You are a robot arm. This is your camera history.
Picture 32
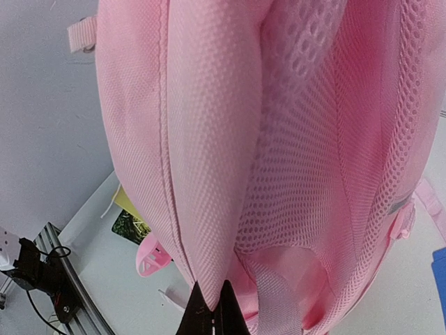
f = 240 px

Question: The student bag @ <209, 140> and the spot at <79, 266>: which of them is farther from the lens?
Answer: spot at <79, 266>

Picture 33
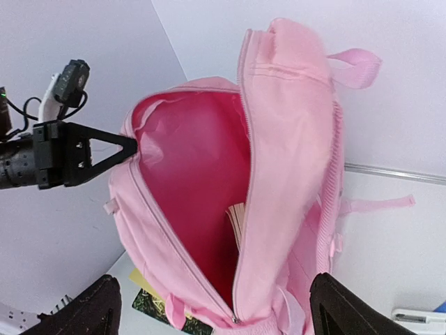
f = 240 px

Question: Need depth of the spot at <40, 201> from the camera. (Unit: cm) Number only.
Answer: 47.7

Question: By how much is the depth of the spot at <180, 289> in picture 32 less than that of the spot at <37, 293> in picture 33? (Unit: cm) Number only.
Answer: 11.6

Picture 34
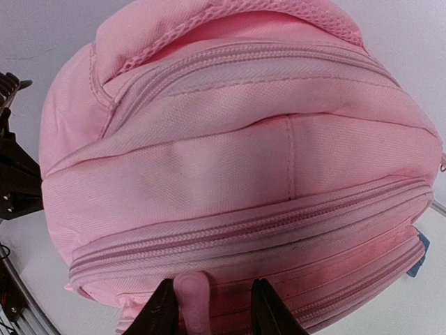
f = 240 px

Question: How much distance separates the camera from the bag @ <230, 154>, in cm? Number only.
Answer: 8.5

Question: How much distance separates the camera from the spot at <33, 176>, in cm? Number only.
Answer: 16.8

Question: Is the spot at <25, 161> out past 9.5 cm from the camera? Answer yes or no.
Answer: Yes

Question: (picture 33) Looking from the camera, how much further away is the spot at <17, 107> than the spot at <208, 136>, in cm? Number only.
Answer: 6.5

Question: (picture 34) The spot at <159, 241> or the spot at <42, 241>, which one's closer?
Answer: spot at <159, 241>

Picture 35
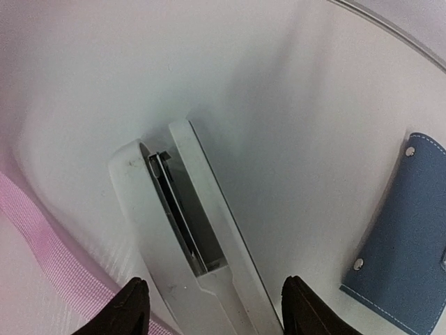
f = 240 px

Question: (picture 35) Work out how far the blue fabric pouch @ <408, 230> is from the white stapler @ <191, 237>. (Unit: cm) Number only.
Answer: 11.2

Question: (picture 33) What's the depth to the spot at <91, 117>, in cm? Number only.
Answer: 55.7

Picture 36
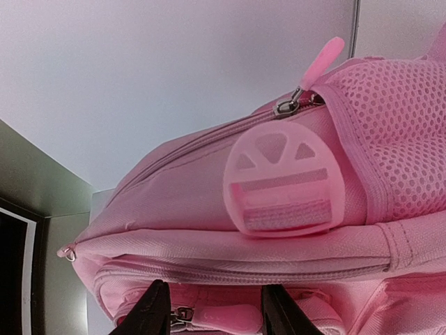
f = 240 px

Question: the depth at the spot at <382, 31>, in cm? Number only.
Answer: 25.9

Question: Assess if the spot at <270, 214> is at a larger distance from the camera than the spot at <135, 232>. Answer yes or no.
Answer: No

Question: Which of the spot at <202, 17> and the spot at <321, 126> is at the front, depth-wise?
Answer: spot at <321, 126>

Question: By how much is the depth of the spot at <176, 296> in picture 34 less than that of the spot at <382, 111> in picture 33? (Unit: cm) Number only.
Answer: 38.4

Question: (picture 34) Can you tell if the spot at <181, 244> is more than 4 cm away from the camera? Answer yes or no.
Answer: Yes

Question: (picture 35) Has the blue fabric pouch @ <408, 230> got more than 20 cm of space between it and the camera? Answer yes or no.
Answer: No

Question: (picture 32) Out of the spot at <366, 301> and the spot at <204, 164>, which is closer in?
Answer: spot at <204, 164>

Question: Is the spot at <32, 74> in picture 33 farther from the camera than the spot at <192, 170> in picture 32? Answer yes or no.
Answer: Yes

